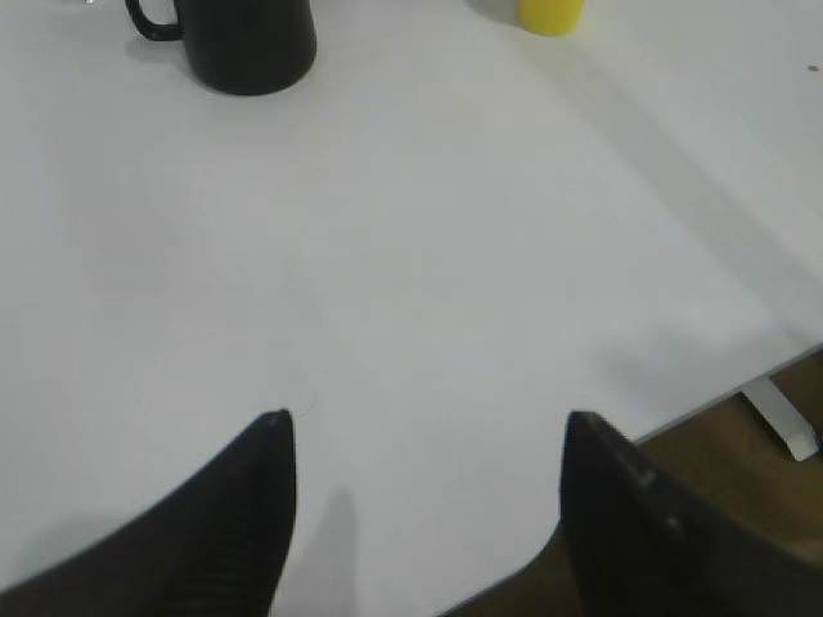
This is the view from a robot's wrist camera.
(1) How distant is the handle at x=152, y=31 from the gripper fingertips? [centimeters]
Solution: 40.9
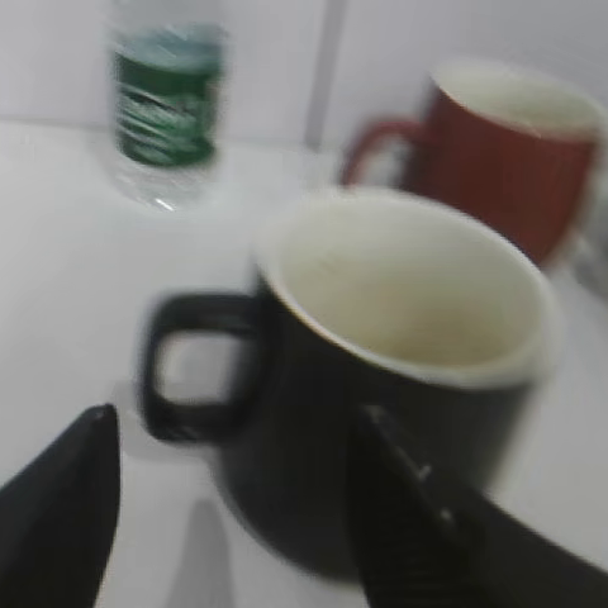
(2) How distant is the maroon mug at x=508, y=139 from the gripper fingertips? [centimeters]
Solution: 22.1
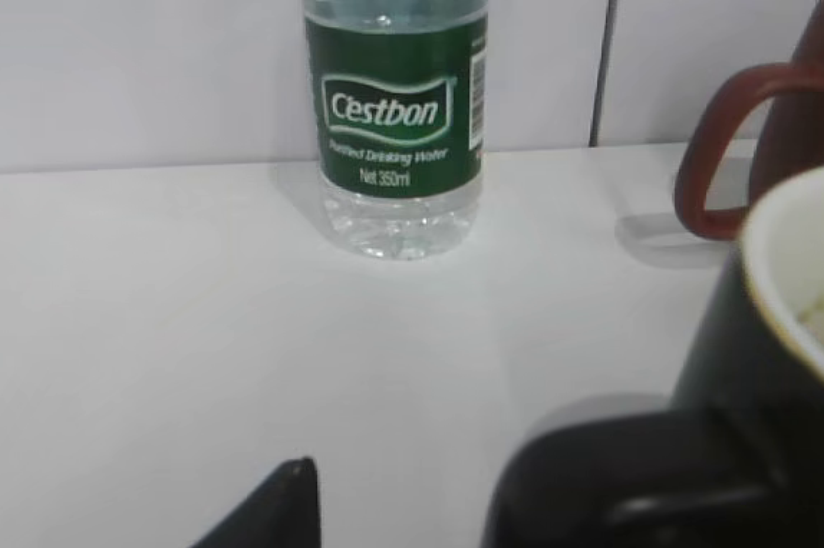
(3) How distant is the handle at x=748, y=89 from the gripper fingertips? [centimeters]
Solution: 16.4
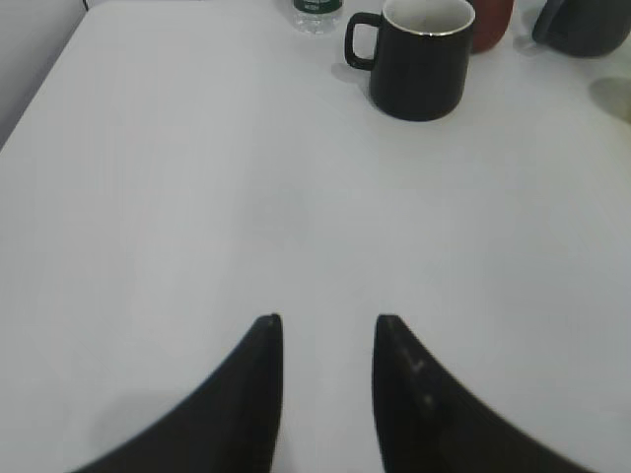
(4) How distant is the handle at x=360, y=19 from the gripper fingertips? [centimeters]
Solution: 40.1
